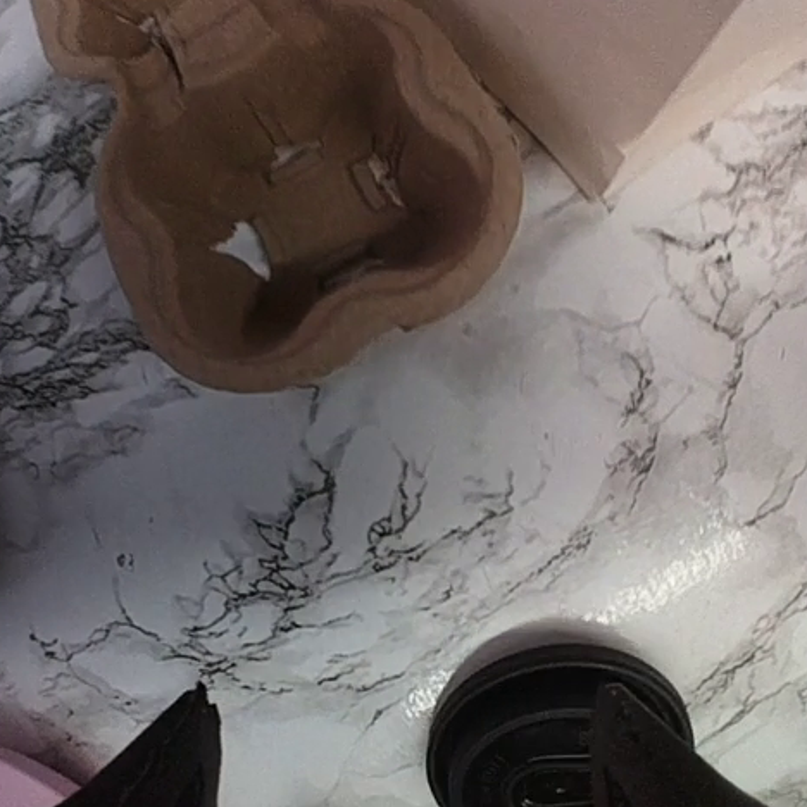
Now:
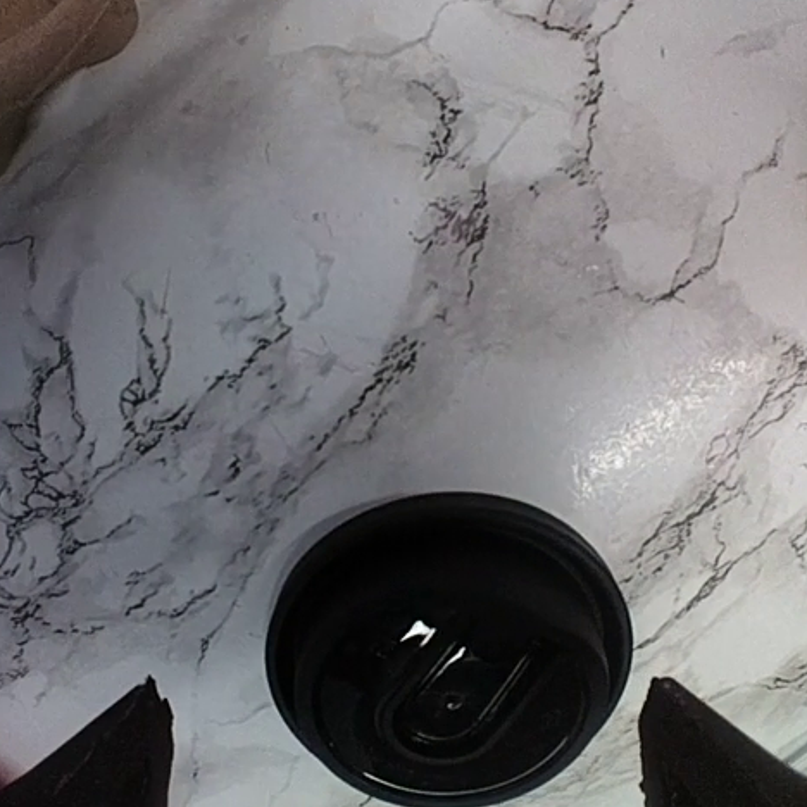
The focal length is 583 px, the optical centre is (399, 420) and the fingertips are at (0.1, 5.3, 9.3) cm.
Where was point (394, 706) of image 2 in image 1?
[515, 780]
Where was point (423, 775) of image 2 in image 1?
out of view
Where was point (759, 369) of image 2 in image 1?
[798, 575]
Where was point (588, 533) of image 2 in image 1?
[668, 672]
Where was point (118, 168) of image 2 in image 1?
[404, 358]
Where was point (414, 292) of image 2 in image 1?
[599, 499]
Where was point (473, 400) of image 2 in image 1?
[618, 575]
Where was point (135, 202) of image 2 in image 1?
[414, 389]
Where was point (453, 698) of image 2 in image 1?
[560, 785]
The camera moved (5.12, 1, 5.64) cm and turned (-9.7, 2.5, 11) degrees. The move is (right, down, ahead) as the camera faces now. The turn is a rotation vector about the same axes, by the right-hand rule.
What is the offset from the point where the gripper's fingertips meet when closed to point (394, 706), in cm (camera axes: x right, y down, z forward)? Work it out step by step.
Match in image 1: (515, 780)
Lens distortion: too large to triangulate
Depth by eye ≈ 11.7 cm
Right of the camera ≈ -0.1 cm
Down from the camera ≈ 6.2 cm
Offset = (right, down, depth) − fingertips = (-0.1, 6.2, 11.7) − (0.1, 5.3, 9.3) = (-0.2, 0.9, 2.4) cm
Is that point where the fingertips would close? no
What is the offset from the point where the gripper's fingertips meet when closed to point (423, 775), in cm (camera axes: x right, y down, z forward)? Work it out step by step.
Match in image 1: out of view, so can't triangulate
Depth by eye ≈ 12.1 cm
Right of the camera ≈ 0.6 cm
Down from the camera ≈ 8.4 cm
Offset = (right, down, depth) − fingertips = (0.6, 8.4, 12.1) − (0.1, 5.3, 9.3) = (0.5, 3.1, 2.8) cm
Is that point where the fingertips would close? no
